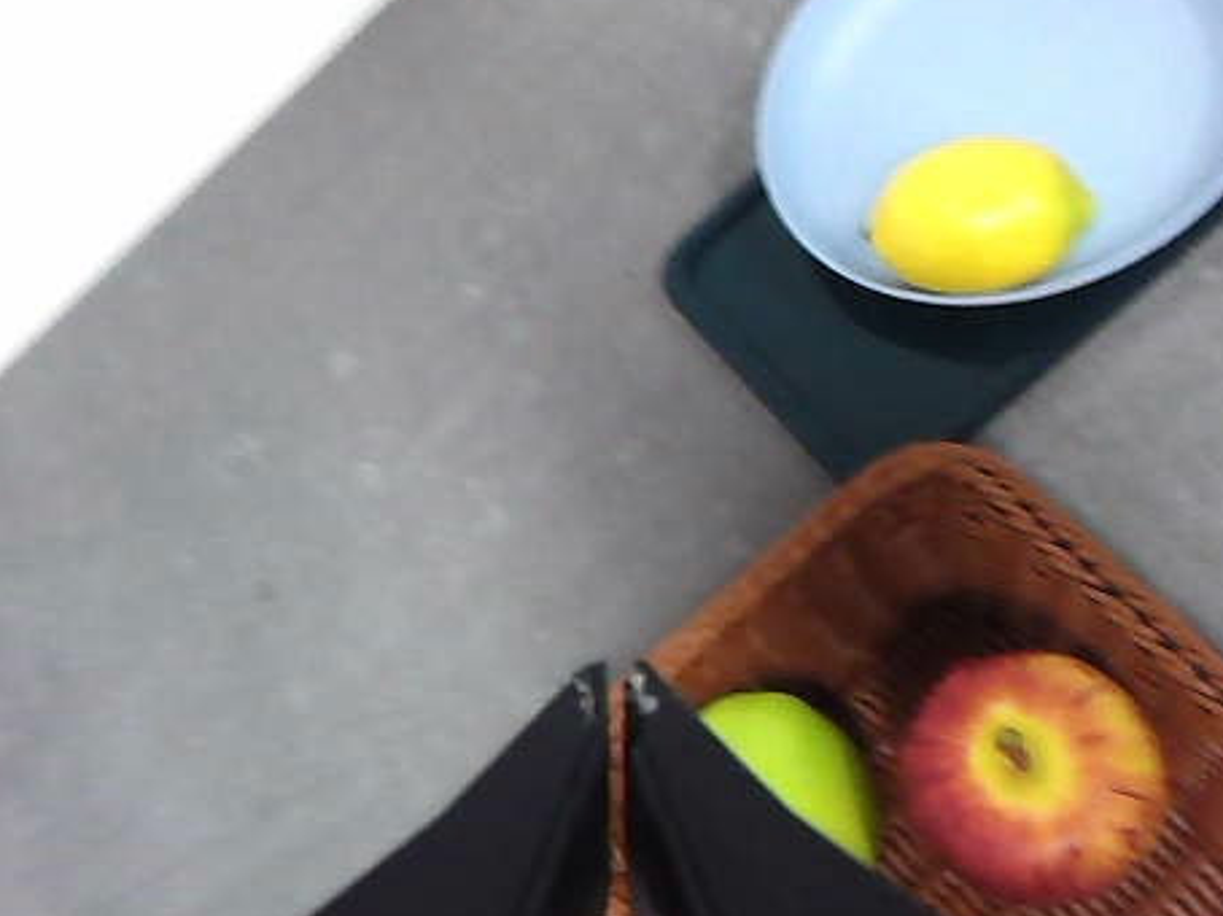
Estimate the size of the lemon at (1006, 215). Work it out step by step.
Actual size ≈ 7.9 cm
Edge pixels: (871, 215), (1089, 215)
Apparent size = 1089 - 871 = 218 px
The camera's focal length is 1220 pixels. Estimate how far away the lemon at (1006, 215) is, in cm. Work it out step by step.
Depth = focal length × actual size / apparent size = 1220 × 7.9 / 218 = 44.2 cm
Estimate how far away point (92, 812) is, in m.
0.600
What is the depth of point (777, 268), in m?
0.540
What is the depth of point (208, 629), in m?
0.612
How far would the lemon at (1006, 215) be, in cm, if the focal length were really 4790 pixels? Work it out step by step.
Depth = focal length × actual size / apparent size = 4790 × 7.9 / 218 = 173.6 cm
